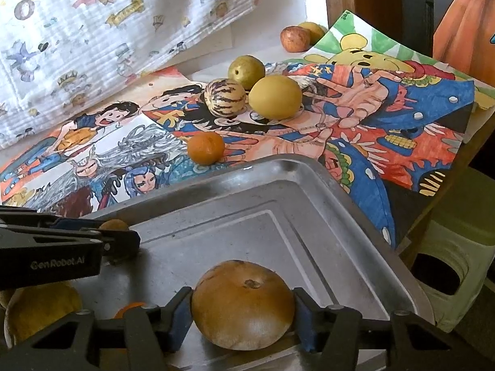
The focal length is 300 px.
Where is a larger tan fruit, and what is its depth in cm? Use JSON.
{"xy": [242, 305], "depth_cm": 11.8}
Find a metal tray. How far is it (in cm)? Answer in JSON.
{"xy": [278, 213], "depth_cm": 22.8}
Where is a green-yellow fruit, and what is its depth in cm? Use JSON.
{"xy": [276, 96], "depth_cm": 31.8}
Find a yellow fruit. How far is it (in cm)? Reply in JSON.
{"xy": [316, 30], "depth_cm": 56.7}
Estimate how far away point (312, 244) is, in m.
0.201
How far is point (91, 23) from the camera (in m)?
0.361
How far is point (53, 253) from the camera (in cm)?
12.5
